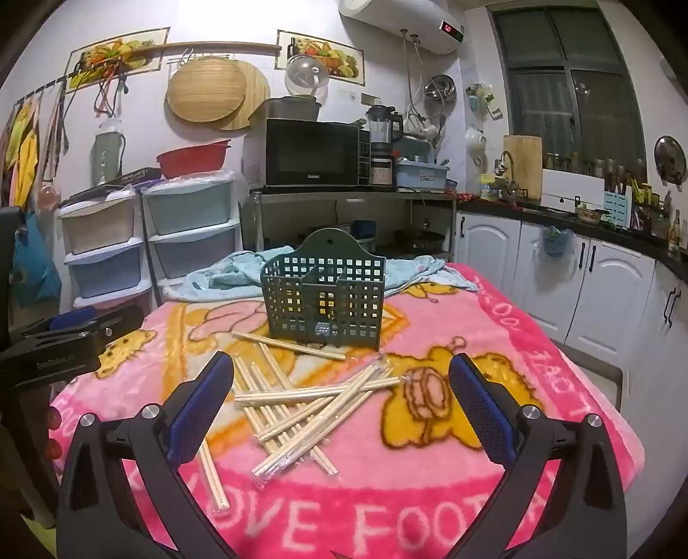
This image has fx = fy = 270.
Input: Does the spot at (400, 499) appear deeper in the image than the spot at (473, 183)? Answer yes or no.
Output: no
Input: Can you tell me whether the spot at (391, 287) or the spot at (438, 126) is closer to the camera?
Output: the spot at (391, 287)
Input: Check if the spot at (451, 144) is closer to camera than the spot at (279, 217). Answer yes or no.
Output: no
